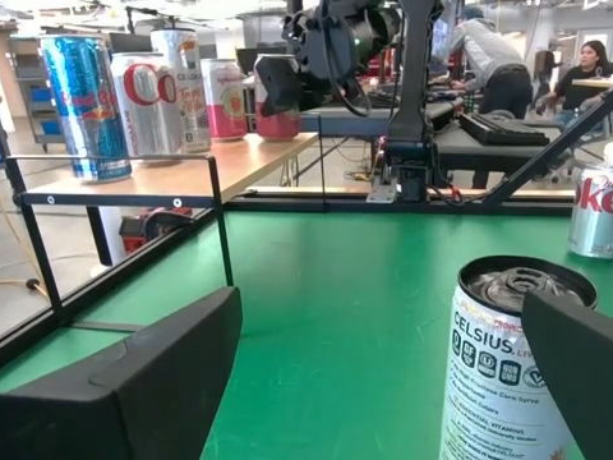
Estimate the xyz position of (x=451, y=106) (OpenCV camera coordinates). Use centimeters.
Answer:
(43.8, -37.2, 121.1)

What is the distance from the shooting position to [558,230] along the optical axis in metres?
0.605

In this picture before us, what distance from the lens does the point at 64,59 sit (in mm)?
388

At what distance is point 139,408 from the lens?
0.064m

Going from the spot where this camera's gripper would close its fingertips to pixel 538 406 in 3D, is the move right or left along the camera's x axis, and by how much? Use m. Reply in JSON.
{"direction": "right", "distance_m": 0.063}

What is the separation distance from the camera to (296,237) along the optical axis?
65.9 cm

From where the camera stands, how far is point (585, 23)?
3227 mm

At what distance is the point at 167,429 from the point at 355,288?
42.4cm

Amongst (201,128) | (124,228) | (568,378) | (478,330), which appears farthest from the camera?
(124,228)

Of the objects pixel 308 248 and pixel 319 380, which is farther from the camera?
pixel 308 248

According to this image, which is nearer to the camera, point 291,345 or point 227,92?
point 291,345

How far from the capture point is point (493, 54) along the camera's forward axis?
1.270m

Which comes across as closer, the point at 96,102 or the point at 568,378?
the point at 568,378

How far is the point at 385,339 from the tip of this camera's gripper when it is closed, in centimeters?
30.0

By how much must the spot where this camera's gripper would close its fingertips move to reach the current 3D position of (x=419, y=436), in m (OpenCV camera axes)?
(0.059, 0.125, 0.173)

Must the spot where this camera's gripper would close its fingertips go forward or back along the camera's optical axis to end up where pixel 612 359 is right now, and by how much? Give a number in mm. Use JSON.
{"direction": "back", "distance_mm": 37}

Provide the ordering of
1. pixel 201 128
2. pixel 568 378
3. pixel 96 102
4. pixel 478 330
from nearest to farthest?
1. pixel 568 378
2. pixel 478 330
3. pixel 96 102
4. pixel 201 128

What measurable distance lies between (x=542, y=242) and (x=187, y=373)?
61.1 cm

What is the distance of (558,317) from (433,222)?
0.608 meters

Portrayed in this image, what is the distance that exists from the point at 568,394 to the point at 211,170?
1.039ft

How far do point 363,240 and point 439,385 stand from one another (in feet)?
1.044

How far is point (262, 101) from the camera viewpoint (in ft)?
1.856

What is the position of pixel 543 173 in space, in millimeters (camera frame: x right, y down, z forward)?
(404, -97, 668)

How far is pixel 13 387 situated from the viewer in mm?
371

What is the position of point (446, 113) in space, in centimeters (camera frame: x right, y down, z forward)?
(40.4, -33.7, 115.8)

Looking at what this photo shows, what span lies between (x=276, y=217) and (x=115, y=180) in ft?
1.130

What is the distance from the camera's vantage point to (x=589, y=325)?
78mm
